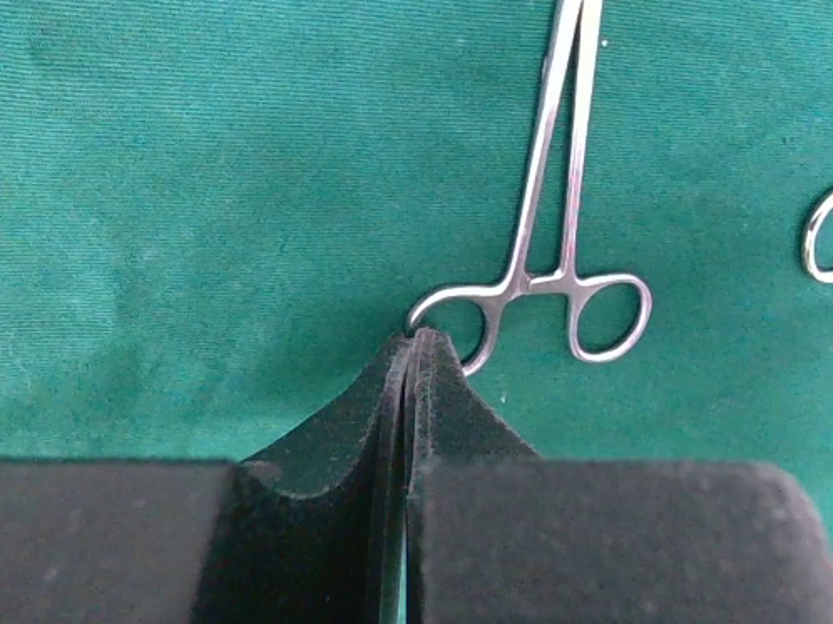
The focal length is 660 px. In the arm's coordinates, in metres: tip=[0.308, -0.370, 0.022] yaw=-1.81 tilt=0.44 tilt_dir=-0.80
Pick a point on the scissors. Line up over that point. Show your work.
Scissors: at (579, 9)
Spot straight below the gripper: (413, 344)
Offset right in the picture: about 0.033 m
Offset up in the picture: about 0.072 m
Picture right, in the arm's axes = (cos(yaw), sin(yaw)) = (cos(-1.81), sin(-1.81)) = (-0.237, -0.972)
Picture up, in the arm's axes = (-sin(yaw), cos(yaw)) = (0.972, -0.237)
Move = offset right * picture right + offset up * picture up = 0.033 * (-0.237, -0.972) + 0.072 * (0.972, -0.237) = (0.062, -0.049) m
New position = tip + move = (0.308, -0.370) + (0.062, -0.049) = (0.370, -0.419) m
Distance to move = sqrt(0.062^2 + (-0.049)^2) = 0.079 m
Lined up to begin with (within 0.02 m)? 0.079 >= 0.02, so no
